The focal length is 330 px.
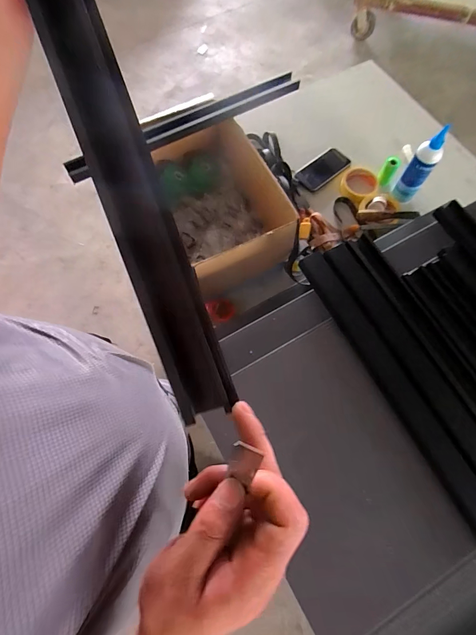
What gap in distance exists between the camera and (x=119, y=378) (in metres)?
0.319

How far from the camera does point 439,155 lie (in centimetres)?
73.9

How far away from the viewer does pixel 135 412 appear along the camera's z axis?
308 mm

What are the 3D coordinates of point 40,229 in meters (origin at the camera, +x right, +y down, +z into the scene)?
(-1.015, -0.451, 1.696)

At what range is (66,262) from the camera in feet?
5.505

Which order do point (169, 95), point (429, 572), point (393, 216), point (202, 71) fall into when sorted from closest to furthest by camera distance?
1. point (429, 572)
2. point (393, 216)
3. point (169, 95)
4. point (202, 71)

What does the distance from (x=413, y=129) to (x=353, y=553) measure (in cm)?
101.9

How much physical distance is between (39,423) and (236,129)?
2.286ft

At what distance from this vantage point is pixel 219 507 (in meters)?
0.198

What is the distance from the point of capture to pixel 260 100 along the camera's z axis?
0.730 meters

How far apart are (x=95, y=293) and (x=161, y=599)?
160.7 centimetres

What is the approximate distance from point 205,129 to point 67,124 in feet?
4.925

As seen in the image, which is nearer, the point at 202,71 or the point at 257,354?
the point at 257,354

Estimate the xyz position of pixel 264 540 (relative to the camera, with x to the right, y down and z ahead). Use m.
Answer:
(0.015, 0.125, 0.185)

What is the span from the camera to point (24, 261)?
1658 mm

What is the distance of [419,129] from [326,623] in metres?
1.099

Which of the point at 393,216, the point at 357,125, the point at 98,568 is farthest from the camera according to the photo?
the point at 357,125

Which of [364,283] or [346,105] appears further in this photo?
[346,105]

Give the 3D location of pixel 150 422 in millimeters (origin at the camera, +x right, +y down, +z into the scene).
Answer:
(-85, 101, 319)

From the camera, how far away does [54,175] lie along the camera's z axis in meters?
1.740

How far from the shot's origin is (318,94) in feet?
3.337

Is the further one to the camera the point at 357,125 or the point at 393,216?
the point at 357,125

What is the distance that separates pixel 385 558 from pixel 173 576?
393mm
